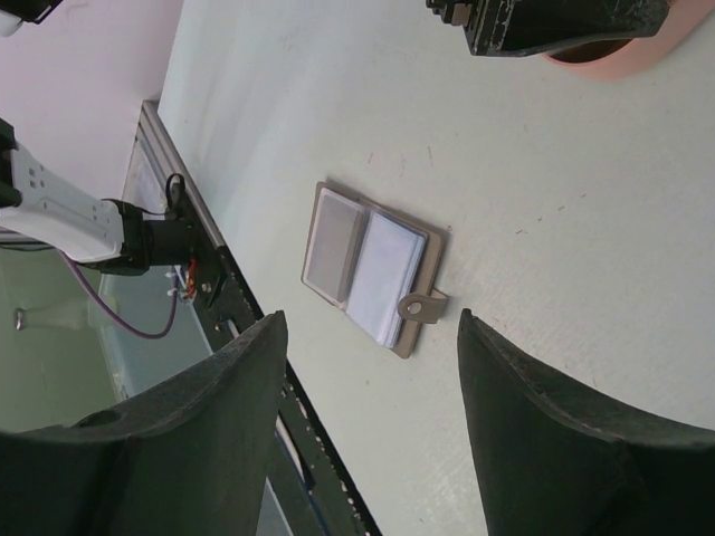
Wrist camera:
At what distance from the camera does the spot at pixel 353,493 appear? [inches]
17.7 in
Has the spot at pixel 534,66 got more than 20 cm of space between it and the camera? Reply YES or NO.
YES
